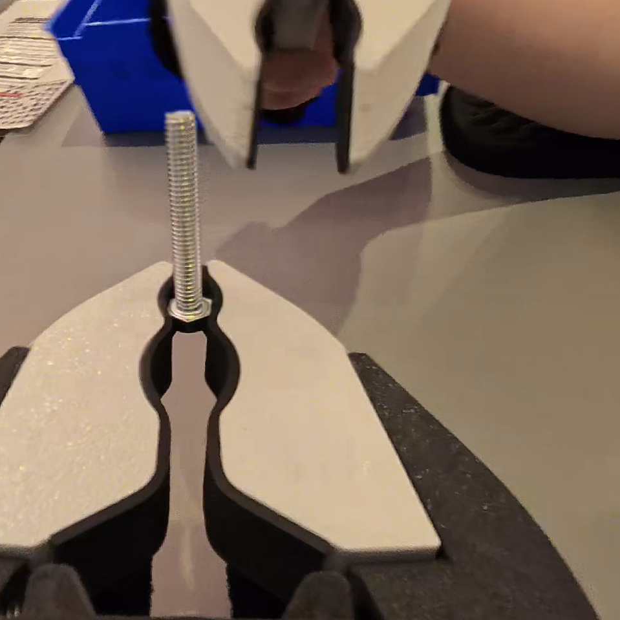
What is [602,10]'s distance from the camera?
1.003ft

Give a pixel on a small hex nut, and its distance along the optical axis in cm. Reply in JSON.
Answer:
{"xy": [189, 309], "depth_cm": 10.7}

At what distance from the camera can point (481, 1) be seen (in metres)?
0.29

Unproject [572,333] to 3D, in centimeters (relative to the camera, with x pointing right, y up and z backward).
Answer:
(13.4, -1.2, -32.5)

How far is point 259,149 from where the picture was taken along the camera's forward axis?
0.43 metres

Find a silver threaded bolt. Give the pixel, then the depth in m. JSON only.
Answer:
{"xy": [182, 209], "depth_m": 0.092}

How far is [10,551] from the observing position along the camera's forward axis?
2.22 inches

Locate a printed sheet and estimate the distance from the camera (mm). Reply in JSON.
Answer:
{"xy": [4, 68], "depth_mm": 521}

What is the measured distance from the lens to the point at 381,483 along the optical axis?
3.01 inches

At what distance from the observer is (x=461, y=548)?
7.1 centimetres

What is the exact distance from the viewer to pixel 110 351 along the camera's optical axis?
0.292ft

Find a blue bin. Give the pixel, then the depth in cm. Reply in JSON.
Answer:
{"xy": [112, 55], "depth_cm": 37.6}

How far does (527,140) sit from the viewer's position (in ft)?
1.29
